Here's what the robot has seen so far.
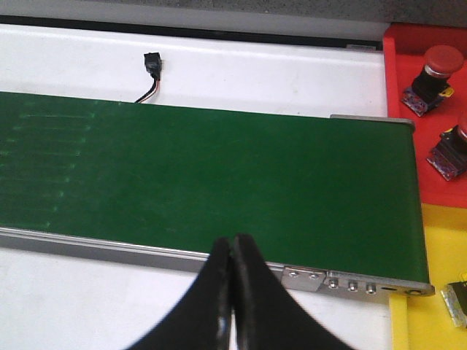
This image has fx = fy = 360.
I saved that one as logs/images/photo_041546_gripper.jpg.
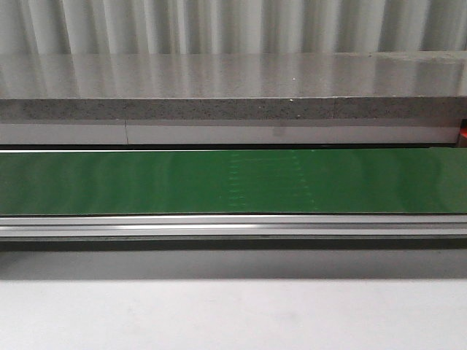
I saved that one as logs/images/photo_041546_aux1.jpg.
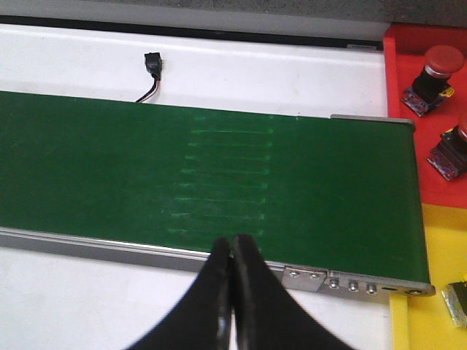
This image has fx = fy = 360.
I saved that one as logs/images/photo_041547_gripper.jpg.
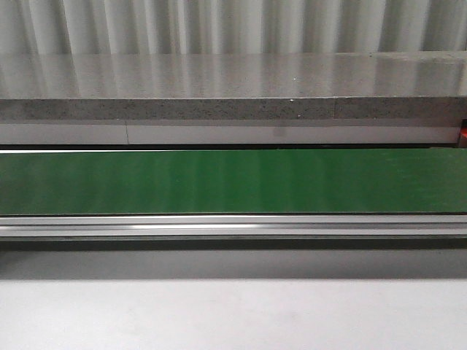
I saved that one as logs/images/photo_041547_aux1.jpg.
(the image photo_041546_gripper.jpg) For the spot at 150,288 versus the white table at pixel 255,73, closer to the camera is the spot at 150,288.
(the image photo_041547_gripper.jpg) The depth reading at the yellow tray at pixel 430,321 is 319 millimetres.
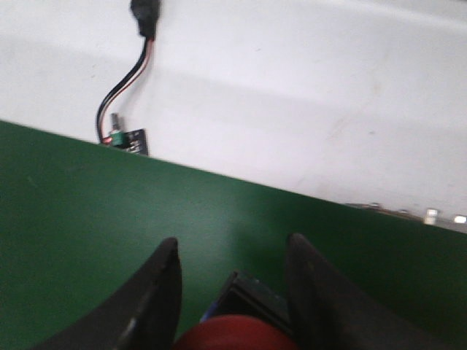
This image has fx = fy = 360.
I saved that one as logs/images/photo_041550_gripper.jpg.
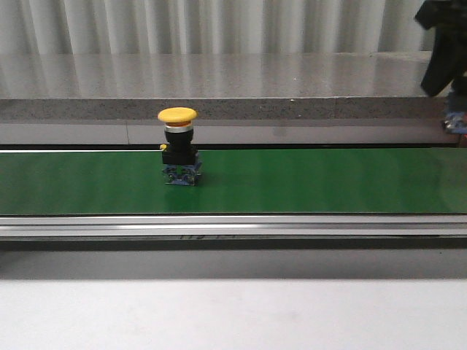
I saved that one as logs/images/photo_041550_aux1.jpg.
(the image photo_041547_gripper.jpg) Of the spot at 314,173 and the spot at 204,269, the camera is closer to the spot at 204,269.
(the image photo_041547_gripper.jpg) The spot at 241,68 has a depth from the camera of 483 millimetres.
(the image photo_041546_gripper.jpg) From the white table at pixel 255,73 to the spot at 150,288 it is 295 millimetres.
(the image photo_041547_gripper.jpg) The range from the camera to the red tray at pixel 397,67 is 464 millimetres.
